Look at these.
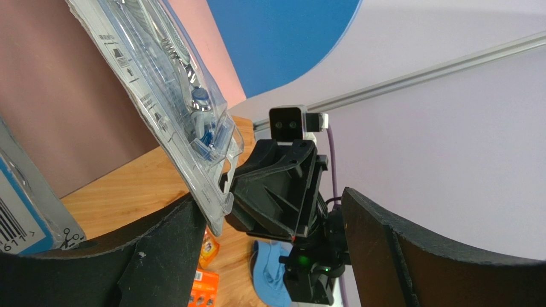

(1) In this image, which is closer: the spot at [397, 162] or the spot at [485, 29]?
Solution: The spot at [485, 29], it seems.
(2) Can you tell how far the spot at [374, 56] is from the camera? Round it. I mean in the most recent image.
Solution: 0.66 meters from the camera.
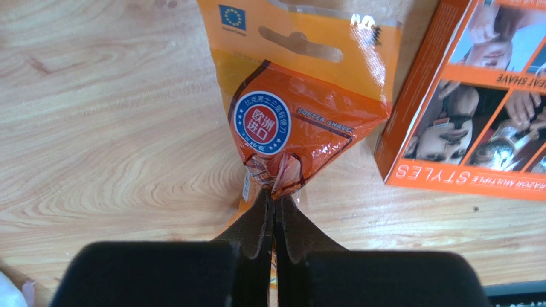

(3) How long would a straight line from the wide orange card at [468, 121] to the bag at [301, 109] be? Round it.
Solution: About 0.07 meters apart.
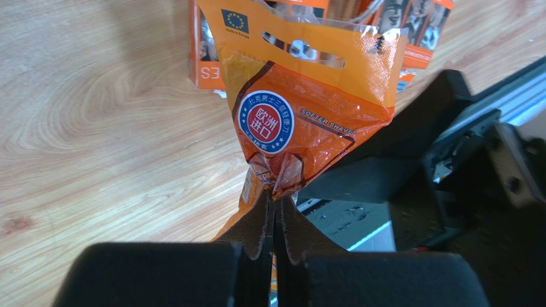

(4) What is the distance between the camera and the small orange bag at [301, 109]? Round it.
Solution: 0.11 meters from the camera.
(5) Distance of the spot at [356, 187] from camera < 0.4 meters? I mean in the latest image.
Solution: Yes
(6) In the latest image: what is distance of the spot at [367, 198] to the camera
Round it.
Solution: 0.19 meters, roughly.
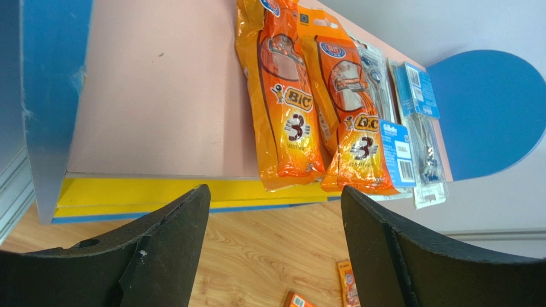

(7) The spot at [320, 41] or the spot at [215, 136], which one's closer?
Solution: The spot at [215, 136] sits closer.
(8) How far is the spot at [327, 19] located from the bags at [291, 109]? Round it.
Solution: They're about 0.13 meters apart.
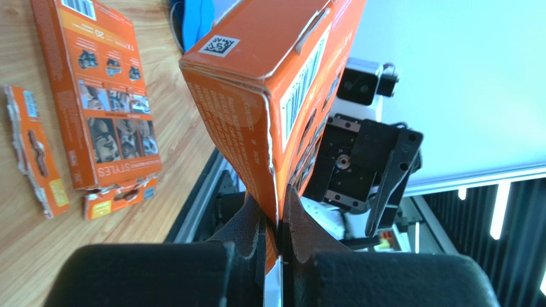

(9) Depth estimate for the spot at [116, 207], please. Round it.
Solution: About 0.27 meters from the camera.
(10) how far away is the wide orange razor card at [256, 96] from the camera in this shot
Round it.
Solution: The depth is 0.07 meters.
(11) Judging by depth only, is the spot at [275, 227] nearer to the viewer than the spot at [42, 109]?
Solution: Yes
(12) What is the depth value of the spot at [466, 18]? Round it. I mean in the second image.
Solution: It's roughly 0.10 meters from the lens.
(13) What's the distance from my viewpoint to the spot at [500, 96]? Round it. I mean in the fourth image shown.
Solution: Maybe 0.39 meters.
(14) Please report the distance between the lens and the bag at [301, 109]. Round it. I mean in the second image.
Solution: The camera is 0.11 meters from the bag at [301, 109].
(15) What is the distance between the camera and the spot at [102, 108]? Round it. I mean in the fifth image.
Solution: Its depth is about 0.25 meters.
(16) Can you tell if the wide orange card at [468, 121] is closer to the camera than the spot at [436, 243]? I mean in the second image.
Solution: Yes
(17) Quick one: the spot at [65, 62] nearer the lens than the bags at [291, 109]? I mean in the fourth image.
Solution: Yes
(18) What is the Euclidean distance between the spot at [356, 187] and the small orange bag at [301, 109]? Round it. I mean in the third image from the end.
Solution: Looks like 0.08 meters.
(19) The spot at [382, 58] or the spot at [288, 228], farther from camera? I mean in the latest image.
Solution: The spot at [382, 58] is further.
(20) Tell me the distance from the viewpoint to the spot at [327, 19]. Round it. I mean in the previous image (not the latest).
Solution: The depth is 0.27 meters.
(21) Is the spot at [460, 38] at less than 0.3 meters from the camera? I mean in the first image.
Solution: No
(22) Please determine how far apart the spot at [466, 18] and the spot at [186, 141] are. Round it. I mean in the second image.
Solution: They're about 0.14 meters apart.
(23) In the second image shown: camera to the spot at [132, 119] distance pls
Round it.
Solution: It's about 0.15 meters away.
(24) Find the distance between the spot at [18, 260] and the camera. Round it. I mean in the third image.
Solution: Its depth is about 0.21 meters.
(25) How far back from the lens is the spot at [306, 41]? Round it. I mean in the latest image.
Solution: The spot at [306, 41] sits about 0.08 meters away.
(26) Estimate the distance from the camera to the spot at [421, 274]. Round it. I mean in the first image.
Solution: The depth is 0.07 meters.
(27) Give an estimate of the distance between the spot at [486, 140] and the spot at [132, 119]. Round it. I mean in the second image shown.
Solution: Approximately 0.18 meters.
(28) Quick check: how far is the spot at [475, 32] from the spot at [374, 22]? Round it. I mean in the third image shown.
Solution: I get 0.21 meters.
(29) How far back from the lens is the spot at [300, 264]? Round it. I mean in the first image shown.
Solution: 0.34 meters or so.
